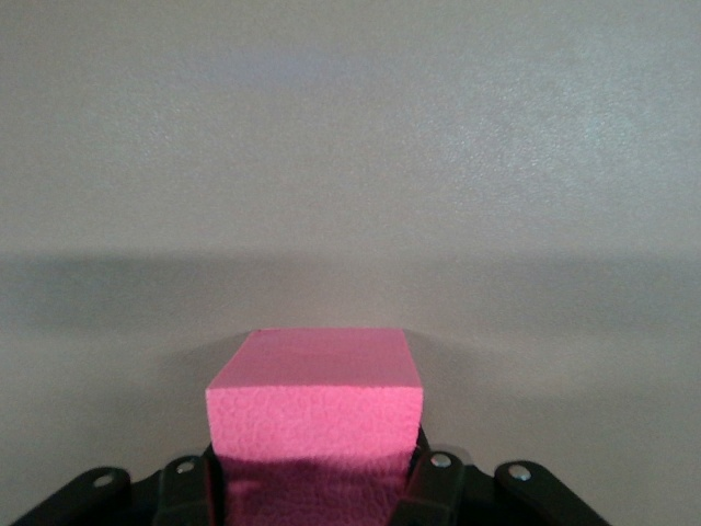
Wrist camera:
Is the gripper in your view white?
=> No, it's black.
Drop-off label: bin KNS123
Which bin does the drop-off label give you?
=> The drop-off label gives bin KNS123.
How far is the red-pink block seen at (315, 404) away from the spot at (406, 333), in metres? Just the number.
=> 0.065
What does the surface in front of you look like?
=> A plain, greyish, slightly shiny surface.
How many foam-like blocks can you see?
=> One.
